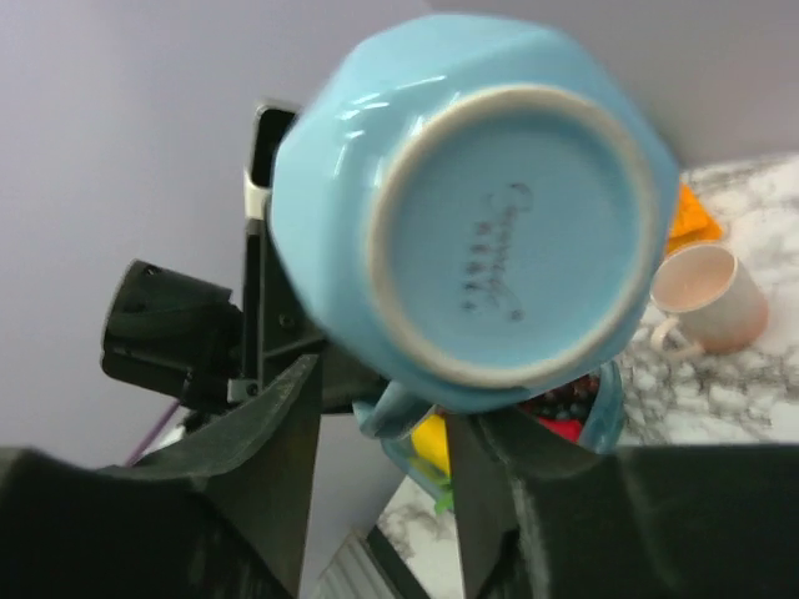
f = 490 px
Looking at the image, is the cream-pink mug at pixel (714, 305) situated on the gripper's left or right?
right
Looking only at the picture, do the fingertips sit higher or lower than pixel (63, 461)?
higher
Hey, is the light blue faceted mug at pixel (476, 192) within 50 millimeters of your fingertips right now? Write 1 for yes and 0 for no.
0
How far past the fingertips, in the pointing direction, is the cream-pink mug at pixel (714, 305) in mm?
216
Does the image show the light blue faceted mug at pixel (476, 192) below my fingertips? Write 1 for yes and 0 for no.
0
